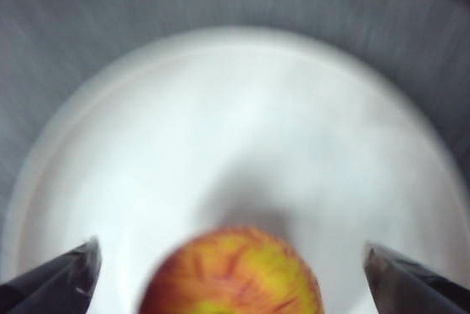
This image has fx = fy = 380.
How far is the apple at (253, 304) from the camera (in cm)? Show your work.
True size ≈ 5.9 cm
Opposite edges: (141, 304), (322, 304)
Size in the image = 322 - 141 = 181 px
Distance from the camera = focal length * true size / size in the image = 380 * 5.9 / 181 = 12.4 cm
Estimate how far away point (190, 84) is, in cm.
18.5
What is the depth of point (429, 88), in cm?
18.5
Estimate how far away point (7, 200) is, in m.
0.204
